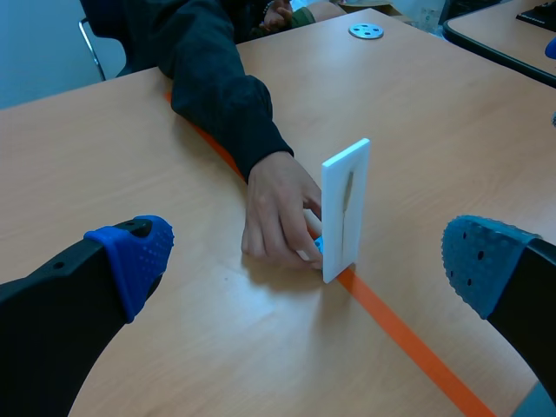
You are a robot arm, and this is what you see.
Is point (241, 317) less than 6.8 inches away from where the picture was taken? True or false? false
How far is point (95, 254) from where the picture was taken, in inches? 3.2 inches
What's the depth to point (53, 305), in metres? 0.069 metres
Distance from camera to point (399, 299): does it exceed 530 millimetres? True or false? false
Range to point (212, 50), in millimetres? 453 millimetres
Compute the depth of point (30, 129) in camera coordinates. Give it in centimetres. 48.0 centimetres
